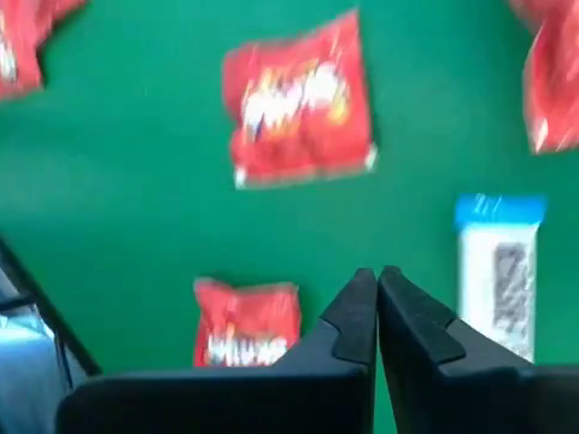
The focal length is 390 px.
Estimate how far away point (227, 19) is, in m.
0.215
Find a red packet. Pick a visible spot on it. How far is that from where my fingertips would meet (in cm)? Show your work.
Where the fingertips would meet: at (379, 283), depth ≈ 10.9 cm
Red packet: at (293, 80), depth ≈ 19.3 cm
Ahead = object depth - fingertip depth = 19.3 - 10.9 = 8.4 cm
Right of the fingertips ≈ -3.4 cm
Down from the fingertips ≈ -8.6 cm
Total distance = √(ahead² + right² + down²) = √(8.4² + (-3.4)² + (-8.6)²) = 12.5 cm
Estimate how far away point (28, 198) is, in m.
0.320
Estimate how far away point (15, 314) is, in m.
0.327
